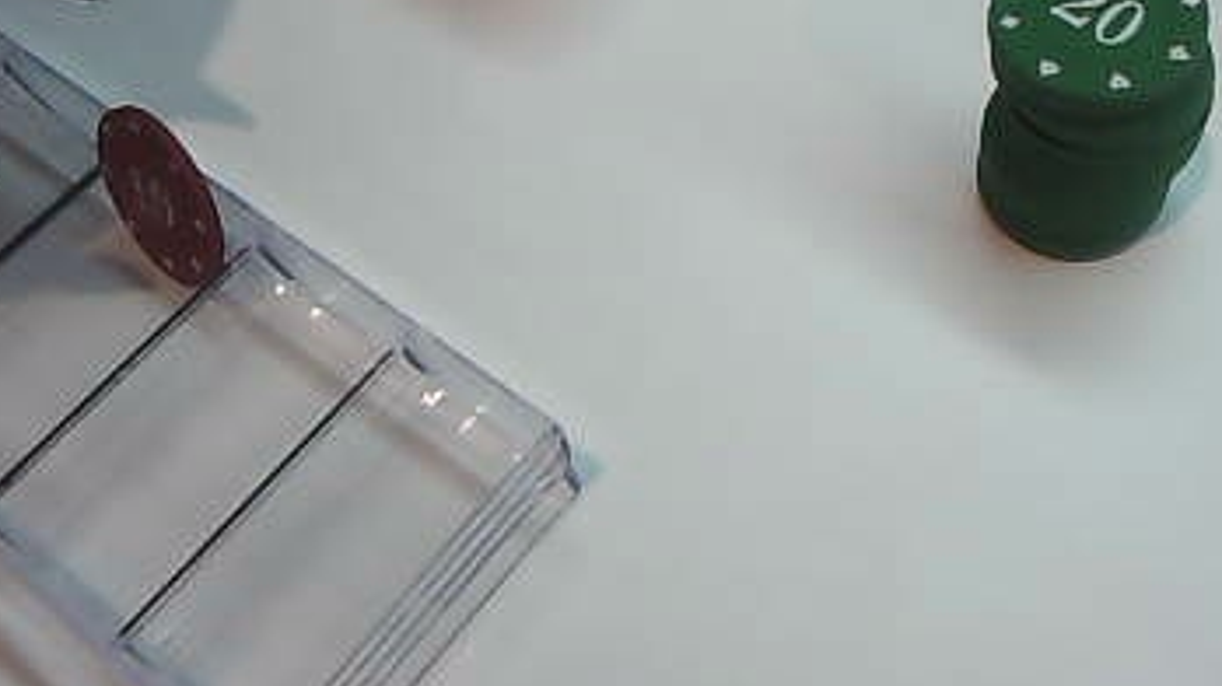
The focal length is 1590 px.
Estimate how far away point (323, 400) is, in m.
0.313
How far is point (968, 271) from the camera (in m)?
0.320
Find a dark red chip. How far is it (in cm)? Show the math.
Pixel: (162, 194)
Edges: (110, 109), (211, 278)
Size in pixels = √((211 - 110)² + (278 - 109)²) = 197 px
Real size ≈ 3.8 cm
Distance from the camera = focal length · real size / size in pixels = 1590 · 3.8 / 197 = 30.7 cm
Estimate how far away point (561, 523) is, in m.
0.296
